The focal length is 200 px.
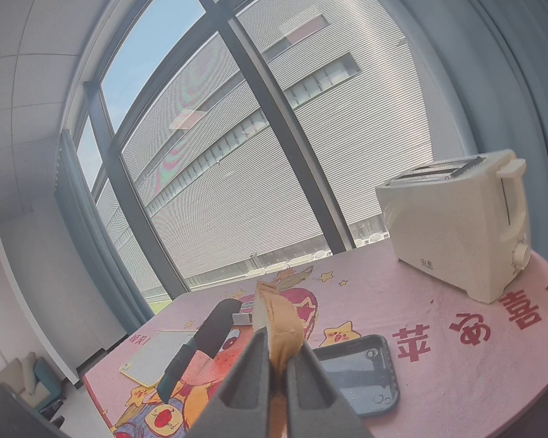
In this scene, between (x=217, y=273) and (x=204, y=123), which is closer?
(x=204, y=123)

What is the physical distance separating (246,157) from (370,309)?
0.78m

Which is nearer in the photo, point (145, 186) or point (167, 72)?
point (167, 72)

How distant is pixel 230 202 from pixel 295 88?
23.80 inches

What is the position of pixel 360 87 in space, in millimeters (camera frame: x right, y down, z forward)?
(305, -472, 609)

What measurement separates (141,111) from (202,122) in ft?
1.82

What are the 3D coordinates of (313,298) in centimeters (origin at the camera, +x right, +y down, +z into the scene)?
(7.8, 15.8, 37.8)

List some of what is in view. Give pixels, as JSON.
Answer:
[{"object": "bread", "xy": [280, 322]}]

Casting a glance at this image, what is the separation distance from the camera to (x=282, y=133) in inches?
27.47

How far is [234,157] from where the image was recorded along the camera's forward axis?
903mm

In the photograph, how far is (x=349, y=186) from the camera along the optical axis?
75.9cm

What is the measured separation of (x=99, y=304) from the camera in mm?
1712

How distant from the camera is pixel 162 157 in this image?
110.5cm

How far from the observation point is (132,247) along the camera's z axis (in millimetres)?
1636

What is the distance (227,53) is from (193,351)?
3.439 ft

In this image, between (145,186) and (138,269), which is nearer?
(145,186)

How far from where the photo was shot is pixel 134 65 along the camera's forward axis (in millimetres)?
986

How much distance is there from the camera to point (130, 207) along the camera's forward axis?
1.31m
